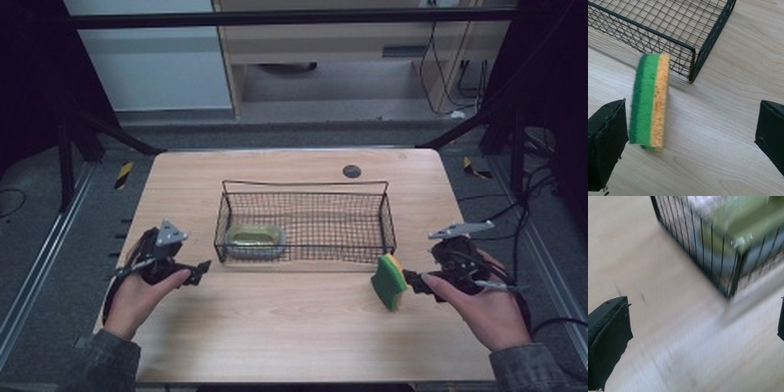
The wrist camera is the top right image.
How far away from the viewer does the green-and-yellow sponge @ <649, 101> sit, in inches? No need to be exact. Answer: 5
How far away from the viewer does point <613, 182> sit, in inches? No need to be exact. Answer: 8
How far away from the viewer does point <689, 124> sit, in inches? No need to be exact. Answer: 9
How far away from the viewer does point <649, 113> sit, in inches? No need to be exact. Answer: 5
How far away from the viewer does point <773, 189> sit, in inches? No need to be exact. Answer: 8
